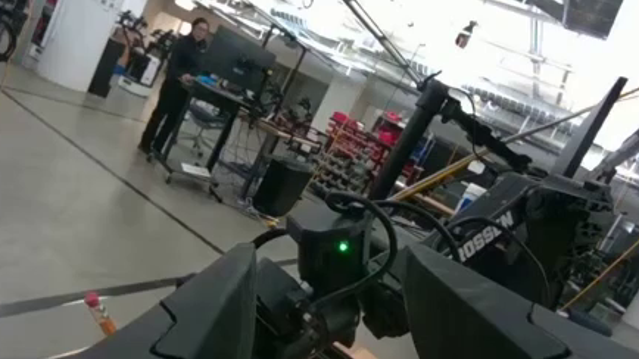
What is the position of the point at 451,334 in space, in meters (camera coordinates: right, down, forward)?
(0.022, 0.026, 0.082)

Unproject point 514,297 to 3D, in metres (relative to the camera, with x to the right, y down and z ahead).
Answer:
(0.032, 0.019, 0.080)

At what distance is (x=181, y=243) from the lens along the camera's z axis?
9.953ft

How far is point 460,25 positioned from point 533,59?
2.533 ft

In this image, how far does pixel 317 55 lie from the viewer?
5298 millimetres

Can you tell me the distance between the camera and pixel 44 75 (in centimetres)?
485.8

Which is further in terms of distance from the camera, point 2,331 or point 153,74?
point 153,74

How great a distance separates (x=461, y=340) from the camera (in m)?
0.079

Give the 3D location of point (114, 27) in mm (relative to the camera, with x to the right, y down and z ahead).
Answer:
(-2191, -1623, 4930)

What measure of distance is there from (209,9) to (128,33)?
95.1 centimetres

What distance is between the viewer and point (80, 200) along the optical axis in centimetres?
290.5

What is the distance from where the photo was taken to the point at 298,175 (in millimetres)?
4411

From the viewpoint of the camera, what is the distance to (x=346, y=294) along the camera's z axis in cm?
42.0

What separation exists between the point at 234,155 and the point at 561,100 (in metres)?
3.250

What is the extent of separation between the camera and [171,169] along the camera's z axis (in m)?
4.106

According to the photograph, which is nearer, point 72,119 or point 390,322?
point 390,322

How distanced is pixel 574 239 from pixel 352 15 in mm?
4945

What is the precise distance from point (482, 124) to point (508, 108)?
4.046 m

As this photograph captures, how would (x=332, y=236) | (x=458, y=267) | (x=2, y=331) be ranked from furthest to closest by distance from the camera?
(x=2, y=331) → (x=332, y=236) → (x=458, y=267)

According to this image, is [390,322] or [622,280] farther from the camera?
[622,280]

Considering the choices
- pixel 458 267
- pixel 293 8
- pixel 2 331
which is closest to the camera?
pixel 458 267

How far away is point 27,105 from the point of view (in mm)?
4248

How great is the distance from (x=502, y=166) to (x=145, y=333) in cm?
146.4
